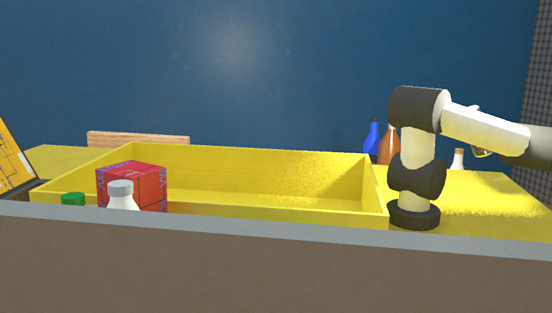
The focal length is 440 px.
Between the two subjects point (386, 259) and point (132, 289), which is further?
point (132, 289)

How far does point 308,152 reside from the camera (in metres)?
1.083

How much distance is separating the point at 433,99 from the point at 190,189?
2.063 feet

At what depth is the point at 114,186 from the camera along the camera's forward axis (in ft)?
1.763

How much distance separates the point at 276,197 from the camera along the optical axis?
1106mm

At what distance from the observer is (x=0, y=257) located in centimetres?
23.1

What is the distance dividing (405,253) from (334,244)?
0.032 meters

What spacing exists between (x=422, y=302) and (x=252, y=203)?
0.861m

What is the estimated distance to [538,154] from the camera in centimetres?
88.0

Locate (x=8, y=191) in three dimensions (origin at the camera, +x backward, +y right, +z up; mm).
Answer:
(-1047, -632, -82)

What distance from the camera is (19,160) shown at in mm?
1126

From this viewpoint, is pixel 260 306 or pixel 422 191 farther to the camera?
pixel 422 191

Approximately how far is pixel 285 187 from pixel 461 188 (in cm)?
50.3

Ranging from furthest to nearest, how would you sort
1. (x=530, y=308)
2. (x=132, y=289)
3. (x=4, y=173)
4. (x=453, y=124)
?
(x=4, y=173) → (x=453, y=124) → (x=132, y=289) → (x=530, y=308)

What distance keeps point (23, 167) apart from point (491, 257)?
1188 millimetres

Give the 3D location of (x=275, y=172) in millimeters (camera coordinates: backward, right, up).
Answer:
(-1105, -1, -40)

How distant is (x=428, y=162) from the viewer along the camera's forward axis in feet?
3.010

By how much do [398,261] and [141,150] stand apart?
1.015m

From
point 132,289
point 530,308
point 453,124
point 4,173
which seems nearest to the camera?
point 530,308

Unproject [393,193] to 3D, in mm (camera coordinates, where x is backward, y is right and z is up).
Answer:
(-1170, 310, -97)

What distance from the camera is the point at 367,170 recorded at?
0.994 meters

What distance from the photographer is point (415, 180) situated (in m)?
0.918

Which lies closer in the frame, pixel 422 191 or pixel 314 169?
pixel 422 191
